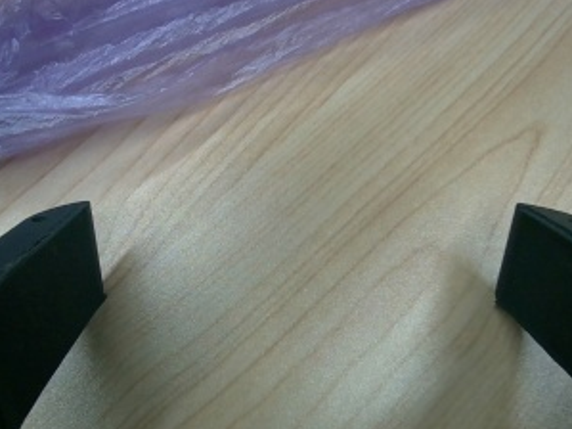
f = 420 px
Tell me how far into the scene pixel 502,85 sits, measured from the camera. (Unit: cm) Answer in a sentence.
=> The distance from the camera to pixel 502,85 is 12.7 cm.
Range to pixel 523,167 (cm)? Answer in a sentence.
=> Pixel 523,167 lies at roughly 11.5 cm from the camera.
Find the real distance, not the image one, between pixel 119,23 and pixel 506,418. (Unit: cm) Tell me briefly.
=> Straight-line distance, pixel 119,23 to pixel 506,418: 15.1 cm.
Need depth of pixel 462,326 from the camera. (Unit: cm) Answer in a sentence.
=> Along the camera's viewing axis, pixel 462,326 is 9.7 cm out.
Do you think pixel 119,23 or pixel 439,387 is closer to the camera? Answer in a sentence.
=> Of the two, pixel 119,23 and pixel 439,387, the one nearest the camera is pixel 439,387.
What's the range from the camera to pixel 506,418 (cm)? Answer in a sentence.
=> Pixel 506,418 is at a depth of 9.0 cm.
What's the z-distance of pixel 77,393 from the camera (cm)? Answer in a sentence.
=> In this image, the depth of pixel 77,393 is roughly 8.7 cm.
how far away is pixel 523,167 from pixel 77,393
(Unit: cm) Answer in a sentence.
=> Pixel 77,393 and pixel 523,167 are 12.4 cm apart.
